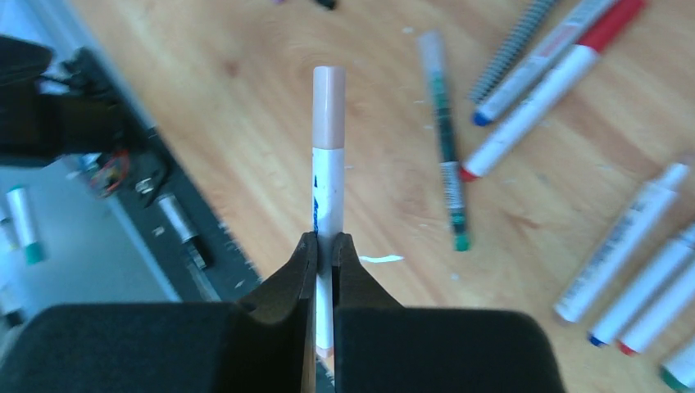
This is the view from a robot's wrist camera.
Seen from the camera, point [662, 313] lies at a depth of 18.3 cm.
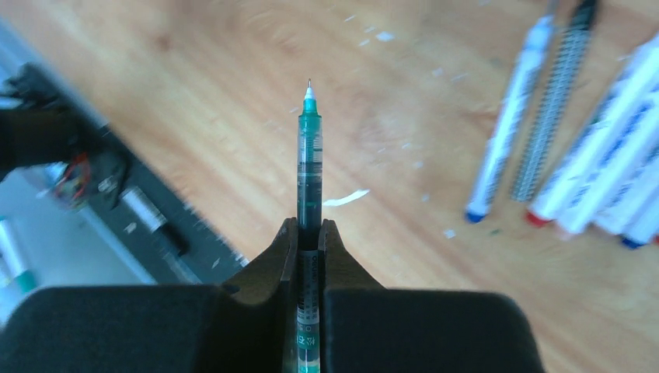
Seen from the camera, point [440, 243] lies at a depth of 21.0 cm.
